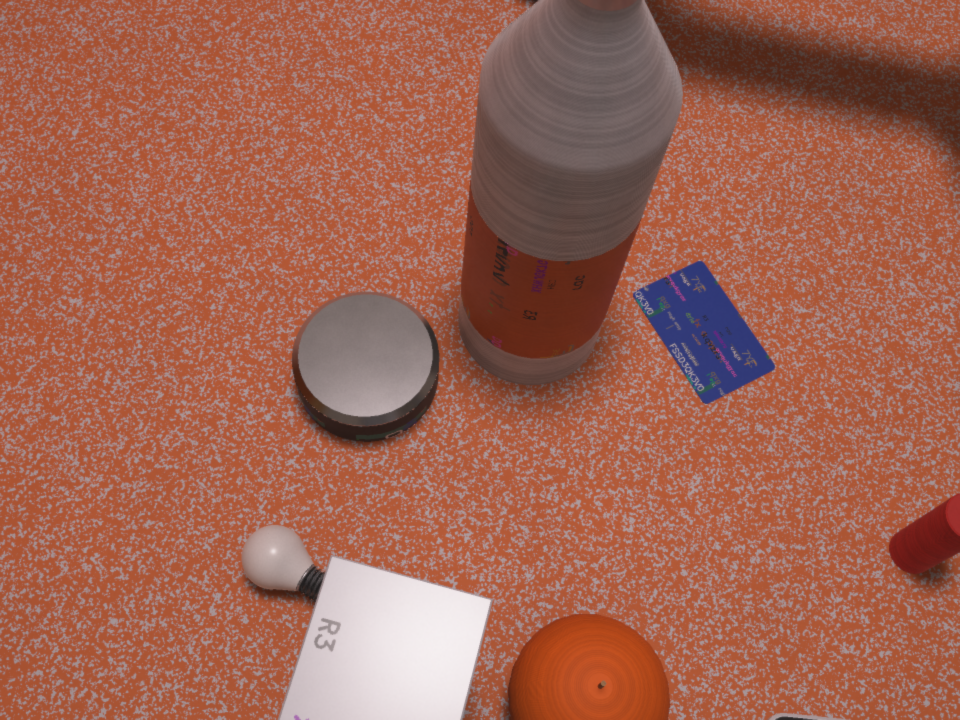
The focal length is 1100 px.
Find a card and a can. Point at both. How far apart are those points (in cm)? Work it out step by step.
Card: pixel (703, 332), depth ~ 69.0 cm
Can: pixel (366, 366), depth ~ 63.0 cm
Offset across the image ~ 20.6 cm
Depth offset = 69.0 - 63.0 = 6.0 cm
Straight-line distance = sqrt(offset across the image**2 + depth offset**2) = sqrt(20.6**2 + 6.0**2) = 21.5 cm
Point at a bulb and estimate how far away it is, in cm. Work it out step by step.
Location: (280, 562)
Edges: (276, 588), (292, 530)
Span in pixels = sqrt((292 - 276)**2 + (588 - 530)**2) = 60 px
Real span ~ 3.1 cm
Distance from the camera = focal length * real span / span in pixels = 1100 * 3.1 / 60 = 56.8 cm
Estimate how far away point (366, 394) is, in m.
0.62
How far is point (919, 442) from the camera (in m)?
0.67
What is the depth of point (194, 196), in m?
0.71
